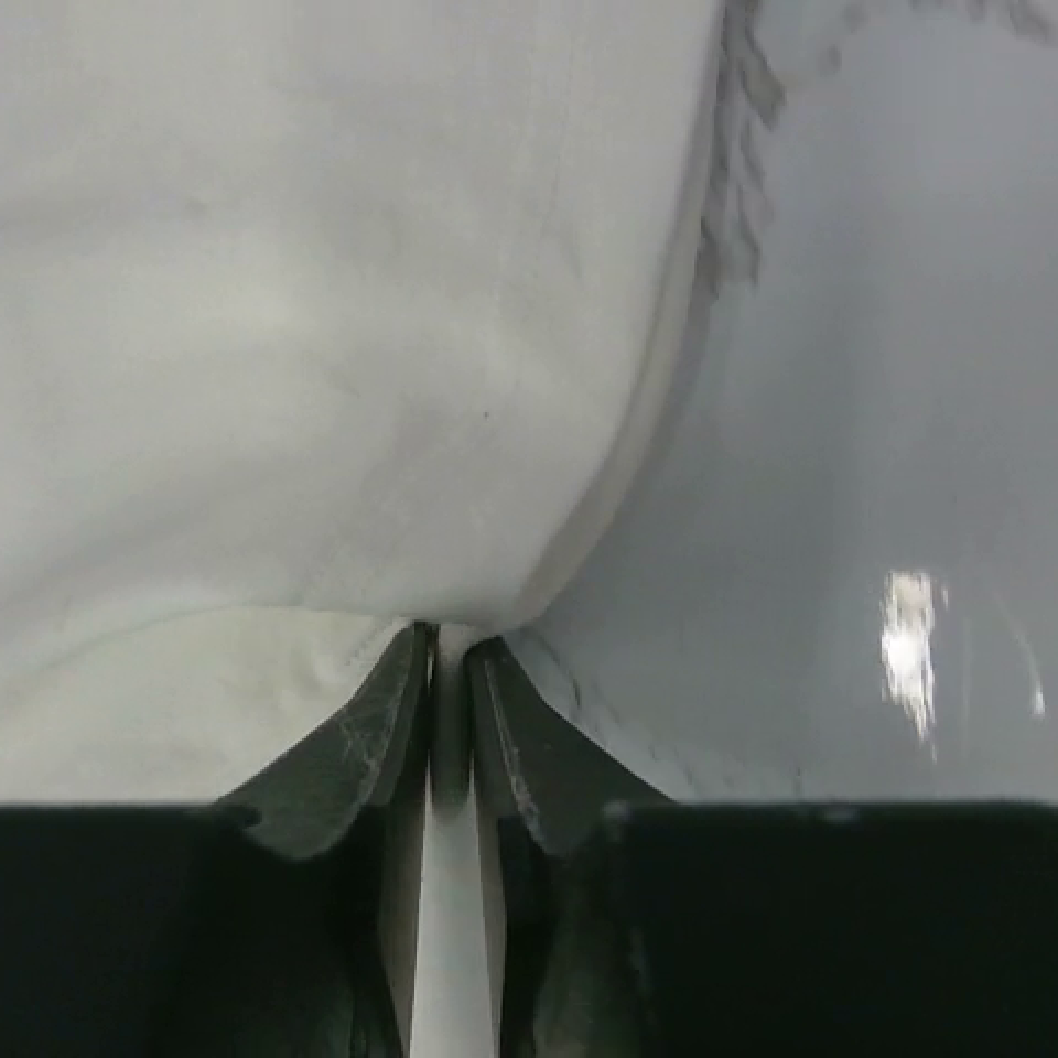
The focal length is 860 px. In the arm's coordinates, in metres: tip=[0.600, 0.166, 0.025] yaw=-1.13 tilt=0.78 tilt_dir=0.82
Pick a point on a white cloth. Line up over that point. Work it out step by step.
White cloth: pixel (181, 320)
Where the gripper would land: (447, 651)
Offset right in the picture ~ -0.050 m
Offset up in the picture ~ 0.058 m
Picture right, in the arm's axes = (cos(yaw), sin(yaw)) = (cos(-1.13), sin(-1.13)) = (0.427, -0.904)
Picture up, in the arm's axes = (-sin(yaw), cos(yaw)) = (0.904, 0.427)
Move = offset right * picture right + offset up * picture up = -0.050 * (0.427, -0.904) + 0.058 * (0.904, 0.427) = (0.031, 0.070) m
Target = tip + move = (0.600, 0.166) + (0.031, 0.070) = (0.631, 0.236) m
Distance to move = sqrt(0.031**2 + 0.070**2) = 0.077 m
Lined up to begin with (within 0.02 m)? 0.077 >= 0.02, so no
